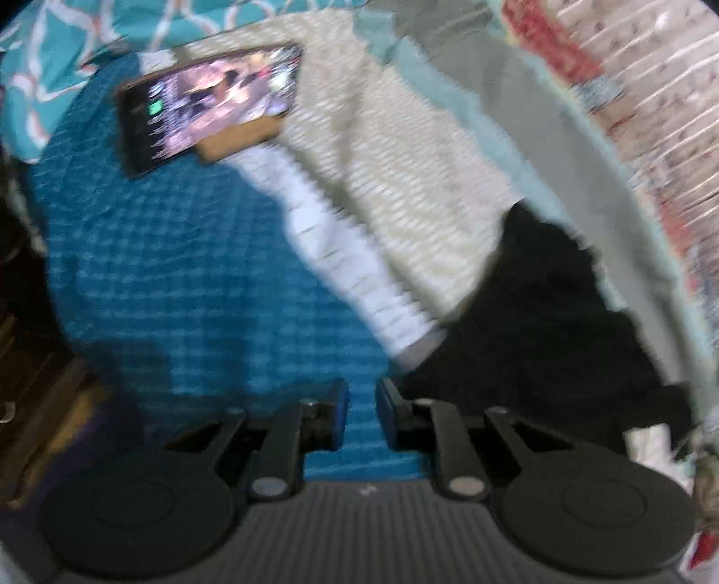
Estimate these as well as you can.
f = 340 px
Q: Need depth of the lit phone from the camera. I need it in centimeters. Reply in plain English.
A: Estimated at 19.2 cm.
Q: Find the cork stand and give the pixel.
A: <237, 141>
